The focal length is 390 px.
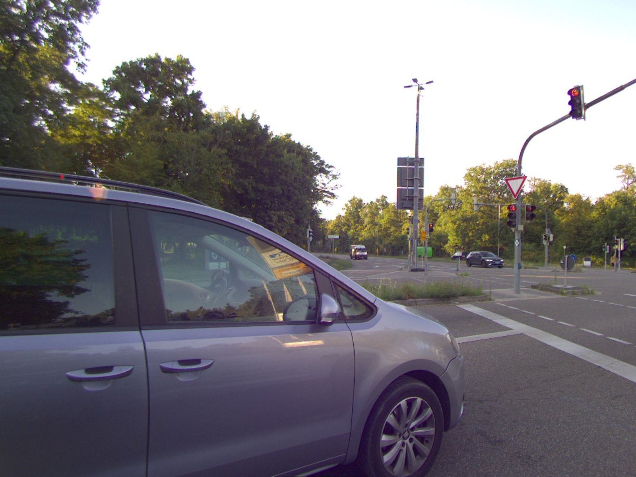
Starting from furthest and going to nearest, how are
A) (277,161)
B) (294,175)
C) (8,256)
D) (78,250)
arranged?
(294,175), (277,161), (78,250), (8,256)

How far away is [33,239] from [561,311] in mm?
10385

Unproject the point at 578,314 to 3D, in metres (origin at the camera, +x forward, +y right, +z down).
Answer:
(8.72, 5.90, 1.64)

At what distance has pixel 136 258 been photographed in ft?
5.82

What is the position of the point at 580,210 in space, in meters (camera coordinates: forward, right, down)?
(64.98, 44.13, -4.46)

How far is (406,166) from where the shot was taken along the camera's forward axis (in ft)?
104

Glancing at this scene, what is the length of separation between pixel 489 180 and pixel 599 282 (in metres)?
61.1

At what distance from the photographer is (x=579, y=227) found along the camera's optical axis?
6064cm

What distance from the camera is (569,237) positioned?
61429 mm

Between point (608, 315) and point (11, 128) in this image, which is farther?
point (11, 128)

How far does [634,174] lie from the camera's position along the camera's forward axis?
2992 inches

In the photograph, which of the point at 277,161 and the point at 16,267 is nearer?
the point at 16,267

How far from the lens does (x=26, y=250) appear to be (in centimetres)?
159

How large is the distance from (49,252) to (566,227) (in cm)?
7304

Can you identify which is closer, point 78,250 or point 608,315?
point 78,250

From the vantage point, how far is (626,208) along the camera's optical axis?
65309mm

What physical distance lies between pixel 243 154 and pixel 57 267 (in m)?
35.8

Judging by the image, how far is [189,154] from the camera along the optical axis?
26143 millimetres

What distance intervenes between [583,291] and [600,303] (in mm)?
4076

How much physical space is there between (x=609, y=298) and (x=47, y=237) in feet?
47.3

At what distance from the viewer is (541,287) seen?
14698mm

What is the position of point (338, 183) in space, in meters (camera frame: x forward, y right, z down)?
(68.54, 3.69, -9.26)

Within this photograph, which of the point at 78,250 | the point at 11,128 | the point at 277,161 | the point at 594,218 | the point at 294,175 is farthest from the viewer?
the point at 594,218
